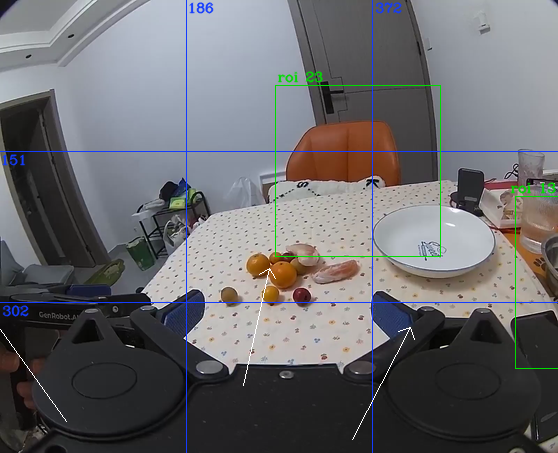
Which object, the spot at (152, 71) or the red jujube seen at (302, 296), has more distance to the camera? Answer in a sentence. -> Comparing how far the spot at (152, 71) and the red jujube seen at (302, 296) are from the camera, the farther is the spot at (152, 71).
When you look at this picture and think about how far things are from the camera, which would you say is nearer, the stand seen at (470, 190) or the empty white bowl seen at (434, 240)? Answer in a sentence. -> Between the stand seen at (470, 190) and the empty white bowl seen at (434, 240), the lens is nearest to the empty white bowl.
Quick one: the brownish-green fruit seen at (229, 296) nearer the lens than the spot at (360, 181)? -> Yes
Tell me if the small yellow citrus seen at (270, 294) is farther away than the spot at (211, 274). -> No
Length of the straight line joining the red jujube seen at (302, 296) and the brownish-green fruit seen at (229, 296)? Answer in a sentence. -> As the crow flies, the red jujube seen at (302, 296) to the brownish-green fruit seen at (229, 296) is 11.1 centimetres.
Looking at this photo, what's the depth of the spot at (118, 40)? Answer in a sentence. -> In this image, the depth of the spot at (118, 40) is roughly 147.4 centimetres.
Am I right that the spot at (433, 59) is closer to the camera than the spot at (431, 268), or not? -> No
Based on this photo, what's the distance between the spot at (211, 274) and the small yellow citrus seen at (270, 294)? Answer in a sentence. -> The Euclidean distance from the spot at (211, 274) to the small yellow citrus seen at (270, 294) measures 16.0 centimetres.
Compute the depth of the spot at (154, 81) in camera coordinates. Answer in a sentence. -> The z-distance from the camera to the spot at (154, 81) is 167.1 centimetres.
